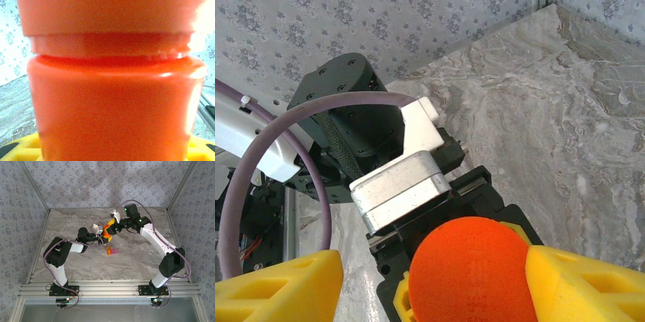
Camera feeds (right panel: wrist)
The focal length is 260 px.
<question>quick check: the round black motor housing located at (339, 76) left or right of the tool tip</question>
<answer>Easy: left.</answer>
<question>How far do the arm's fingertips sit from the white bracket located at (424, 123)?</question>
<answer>69 millimeters, roughly.</answer>
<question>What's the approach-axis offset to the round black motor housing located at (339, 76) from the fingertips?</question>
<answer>Roughly 119 millimeters ahead of the tips.</answer>
